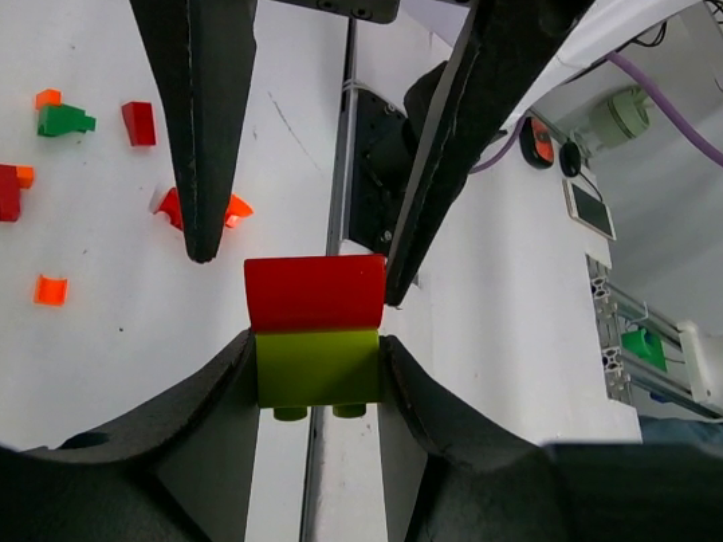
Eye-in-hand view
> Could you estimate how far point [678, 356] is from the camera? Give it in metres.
0.995 metres
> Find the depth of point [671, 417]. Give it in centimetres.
103.2 centimetres
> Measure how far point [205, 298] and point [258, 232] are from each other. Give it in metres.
0.081 metres
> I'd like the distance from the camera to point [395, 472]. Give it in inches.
3.9 inches
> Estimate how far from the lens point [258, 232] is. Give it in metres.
0.445 metres
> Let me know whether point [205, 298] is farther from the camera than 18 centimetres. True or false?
true
